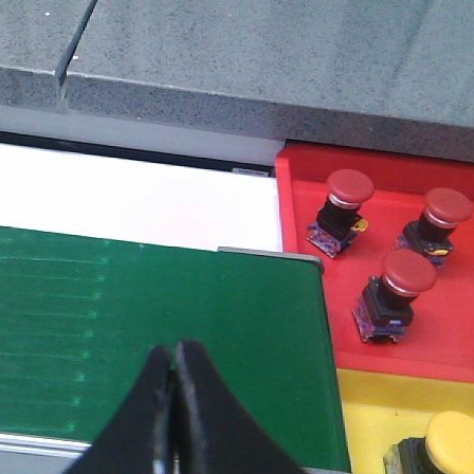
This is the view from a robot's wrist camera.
- Suppose the robot is aiming for the yellow button seen at (x=461, y=449) but is positioned above the domed red button seen at (x=350, y=185) by mistake. To fix this, should it move right or left?
A) left
B) right
- B) right
- If the screen darkens row by row starting at the bottom, which of the yellow button seen at (x=461, y=449) or the domed red button seen at (x=350, y=185) goes dark first?
A) the yellow button
B) the domed red button
- A) the yellow button
- In the camera image, is it false that the yellow button seen at (x=461, y=449) isn't on the domed red button seen at (x=350, y=185)'s left?
A) yes
B) no
- B) no
